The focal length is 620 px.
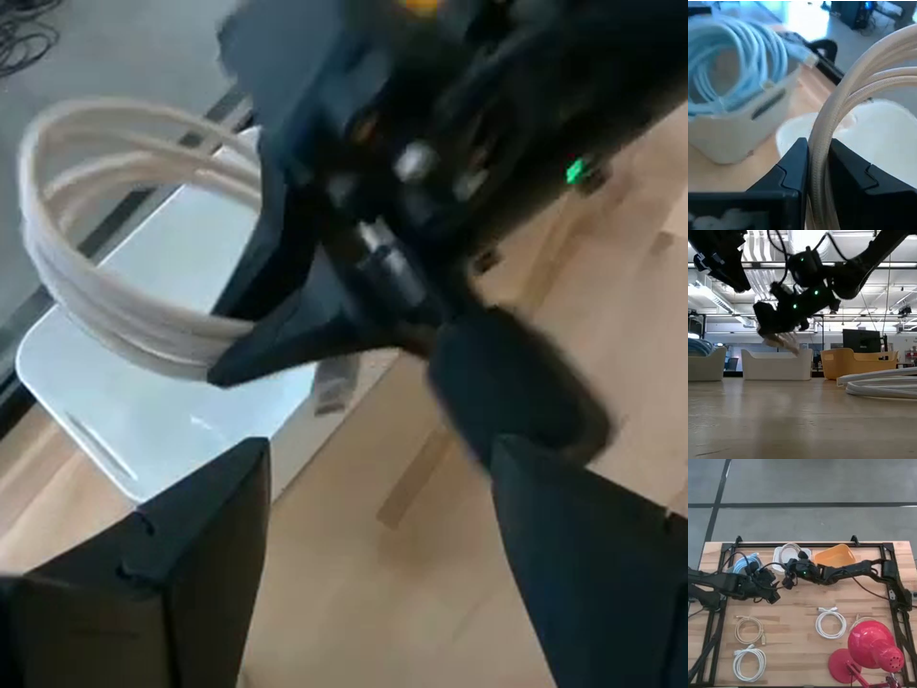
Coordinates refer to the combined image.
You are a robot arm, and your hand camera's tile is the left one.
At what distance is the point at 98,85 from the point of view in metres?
2.17

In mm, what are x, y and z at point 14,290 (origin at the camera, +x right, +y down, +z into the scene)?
(-942, -154, 1728)

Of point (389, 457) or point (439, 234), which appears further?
point (389, 457)

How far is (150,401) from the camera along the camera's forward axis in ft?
1.20

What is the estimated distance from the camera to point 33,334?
315 millimetres

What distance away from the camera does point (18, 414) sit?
15.28 inches

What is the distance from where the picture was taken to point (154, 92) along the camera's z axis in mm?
2067

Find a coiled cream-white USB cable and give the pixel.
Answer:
(137, 244)

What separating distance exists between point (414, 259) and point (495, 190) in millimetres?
28

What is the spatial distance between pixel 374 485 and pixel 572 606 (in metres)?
0.24

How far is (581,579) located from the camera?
0.08 metres

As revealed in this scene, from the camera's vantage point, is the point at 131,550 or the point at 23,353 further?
the point at 23,353

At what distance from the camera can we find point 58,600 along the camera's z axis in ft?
0.14

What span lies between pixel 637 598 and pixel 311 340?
14.0cm

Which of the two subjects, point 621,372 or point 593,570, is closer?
point 593,570

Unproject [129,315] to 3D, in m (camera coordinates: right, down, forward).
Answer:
(-0.075, -0.010, 0.212)

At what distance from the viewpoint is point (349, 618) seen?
11.29 inches

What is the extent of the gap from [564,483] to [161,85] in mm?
2288
